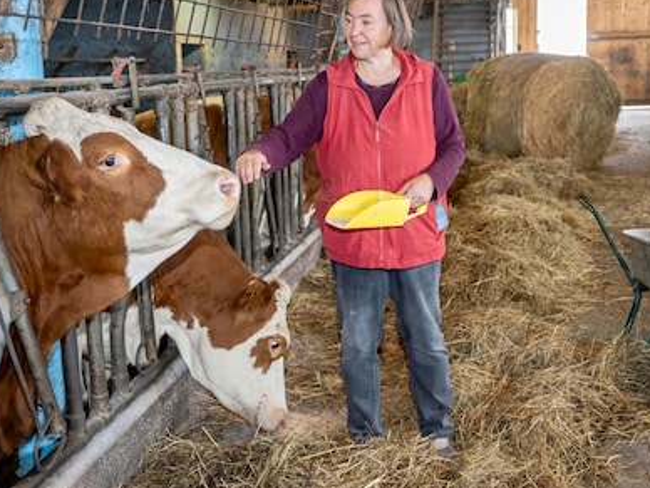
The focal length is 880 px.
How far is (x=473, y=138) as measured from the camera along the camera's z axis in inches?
470

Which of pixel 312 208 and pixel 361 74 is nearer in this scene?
pixel 361 74

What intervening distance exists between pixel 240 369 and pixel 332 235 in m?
0.68

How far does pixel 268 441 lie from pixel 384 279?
73 centimetres

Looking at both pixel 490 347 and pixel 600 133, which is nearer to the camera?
pixel 490 347

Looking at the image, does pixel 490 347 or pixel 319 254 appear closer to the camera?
pixel 490 347

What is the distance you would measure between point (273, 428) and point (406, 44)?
1.51 meters

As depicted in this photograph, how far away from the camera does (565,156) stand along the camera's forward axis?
35.9 ft

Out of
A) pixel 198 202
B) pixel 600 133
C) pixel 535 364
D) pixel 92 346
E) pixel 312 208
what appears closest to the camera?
pixel 198 202

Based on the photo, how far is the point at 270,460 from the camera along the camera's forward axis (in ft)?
9.68

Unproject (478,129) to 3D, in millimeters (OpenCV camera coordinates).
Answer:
(2028, -1508, 11816)

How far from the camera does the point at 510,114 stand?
11260 millimetres

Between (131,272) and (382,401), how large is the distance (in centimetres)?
168

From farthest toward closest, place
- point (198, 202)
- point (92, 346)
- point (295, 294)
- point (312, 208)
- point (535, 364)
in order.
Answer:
point (312, 208), point (295, 294), point (535, 364), point (92, 346), point (198, 202)

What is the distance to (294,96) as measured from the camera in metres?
6.16

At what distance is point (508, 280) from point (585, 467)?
90.6 inches

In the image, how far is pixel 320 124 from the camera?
3.11 meters

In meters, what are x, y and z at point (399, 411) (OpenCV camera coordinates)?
(0.31, 0.71, 3.72)

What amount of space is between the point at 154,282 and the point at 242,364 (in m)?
0.46

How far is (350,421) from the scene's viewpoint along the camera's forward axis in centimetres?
330

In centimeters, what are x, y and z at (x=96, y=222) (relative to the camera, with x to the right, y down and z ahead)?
(-61, -6, 234)

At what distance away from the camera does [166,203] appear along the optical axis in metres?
2.32

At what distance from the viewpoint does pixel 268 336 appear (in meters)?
3.37
